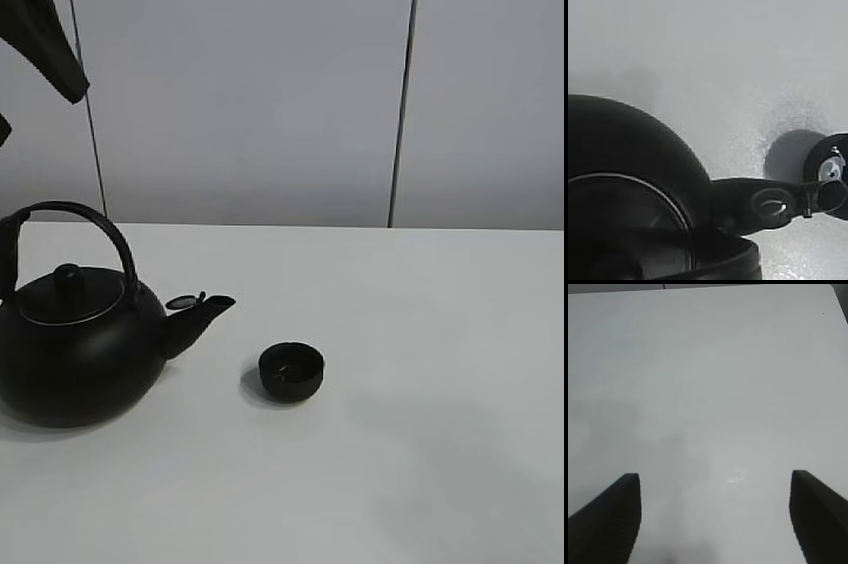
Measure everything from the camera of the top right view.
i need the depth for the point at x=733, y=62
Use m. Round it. 0.35 m, roughly.
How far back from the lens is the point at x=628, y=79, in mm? Around 331 mm.
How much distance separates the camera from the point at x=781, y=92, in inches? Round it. About 14 in.
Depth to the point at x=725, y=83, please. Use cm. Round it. About 35 cm.
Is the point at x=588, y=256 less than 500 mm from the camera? Yes
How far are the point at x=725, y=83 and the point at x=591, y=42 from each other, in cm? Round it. ~7 cm
